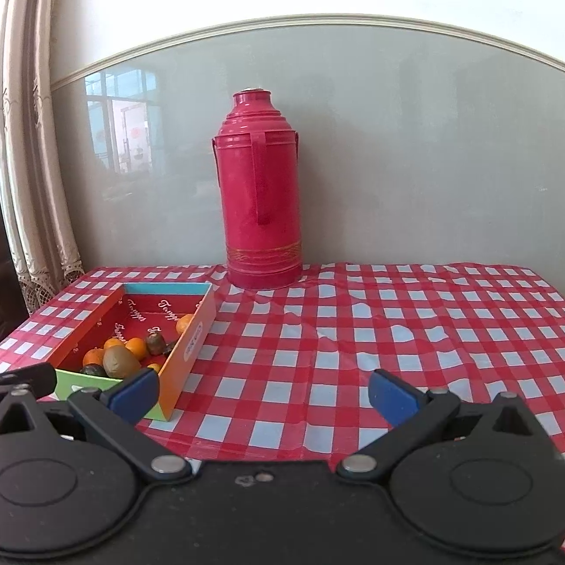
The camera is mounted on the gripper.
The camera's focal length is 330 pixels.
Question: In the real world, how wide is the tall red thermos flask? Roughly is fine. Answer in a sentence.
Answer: The tall red thermos flask is roughly 5 in across.

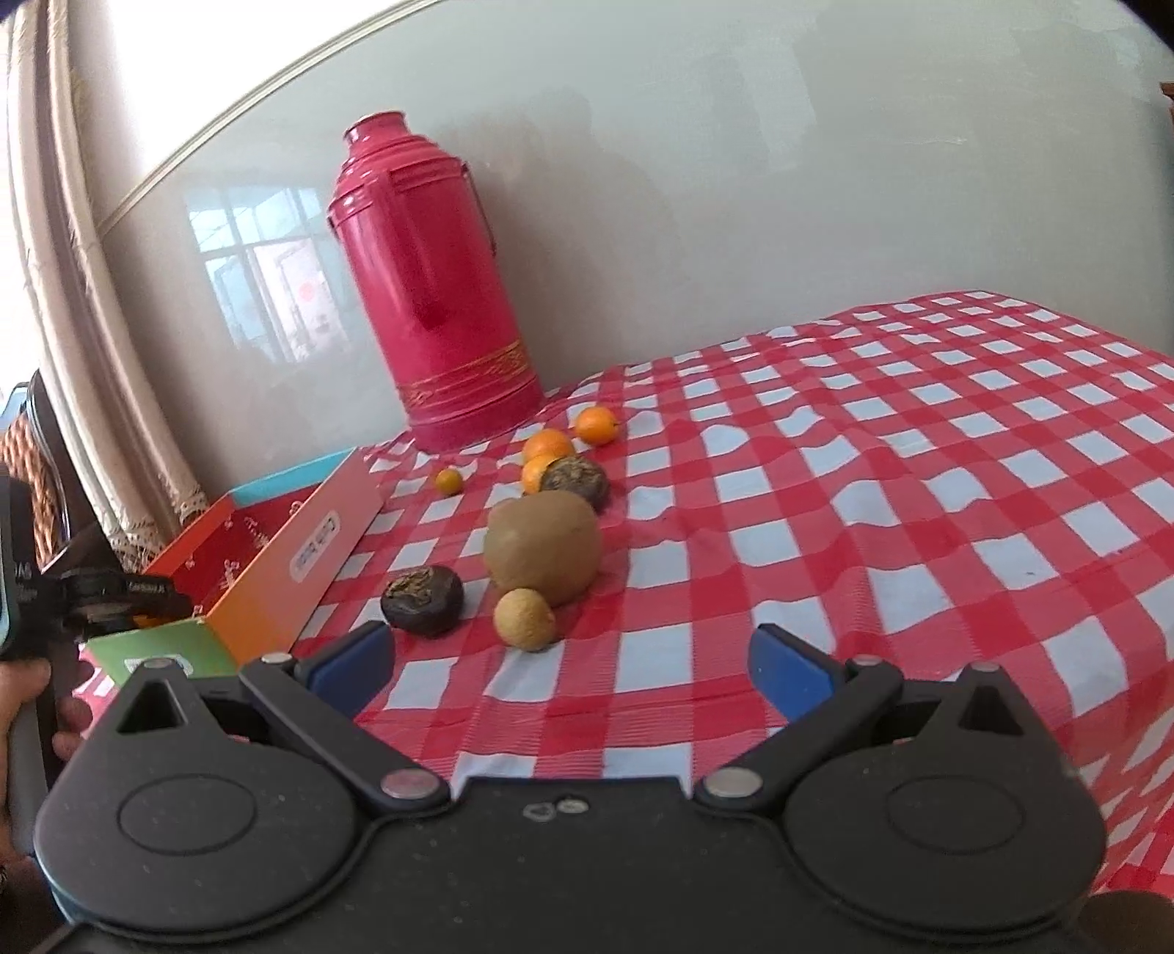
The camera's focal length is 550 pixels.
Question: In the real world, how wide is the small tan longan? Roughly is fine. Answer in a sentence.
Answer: The small tan longan is roughly 1 in across.

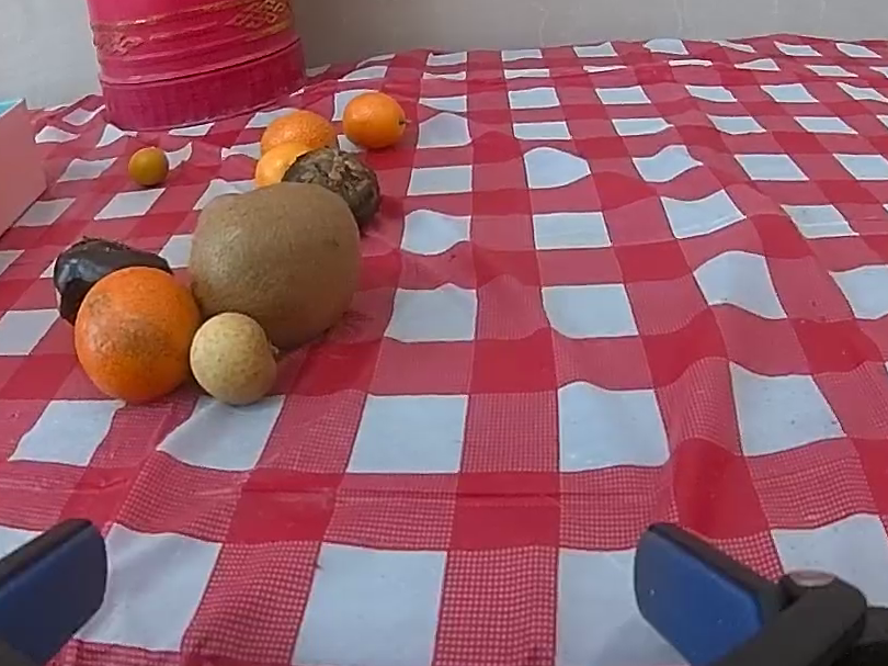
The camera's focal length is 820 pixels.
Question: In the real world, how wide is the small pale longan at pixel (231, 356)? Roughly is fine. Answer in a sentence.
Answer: The small pale longan at pixel (231, 356) is roughly 1 in across.

